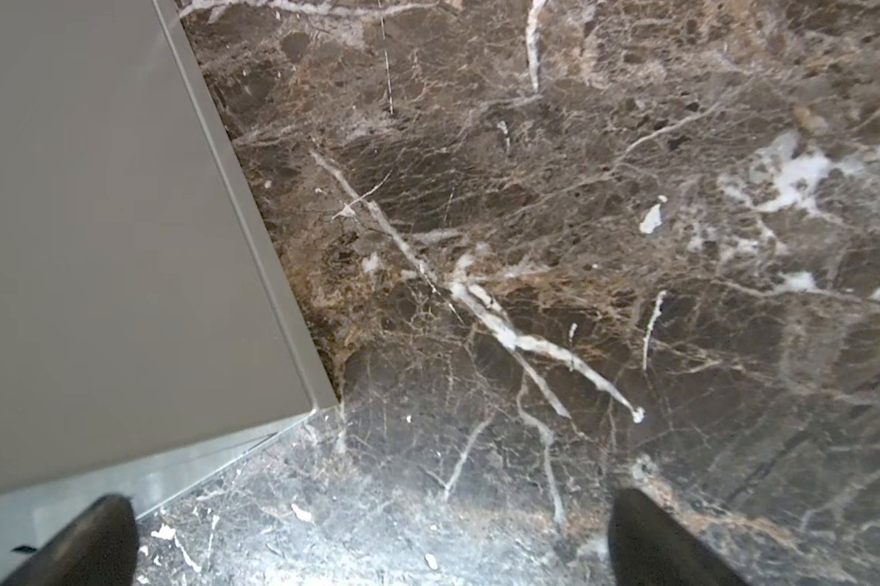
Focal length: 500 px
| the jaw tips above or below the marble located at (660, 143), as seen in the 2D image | Below. |
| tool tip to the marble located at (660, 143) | 17.1 cm. |
